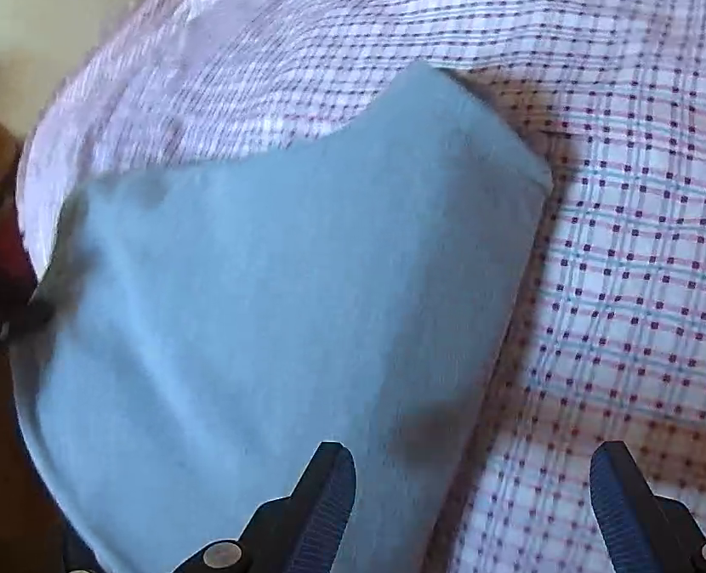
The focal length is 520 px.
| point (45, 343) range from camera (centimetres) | 25 |
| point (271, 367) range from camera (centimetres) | 16 |
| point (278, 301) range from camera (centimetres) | 17 |
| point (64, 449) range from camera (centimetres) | 21 |
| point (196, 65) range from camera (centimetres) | 29 |
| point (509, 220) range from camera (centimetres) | 14 |
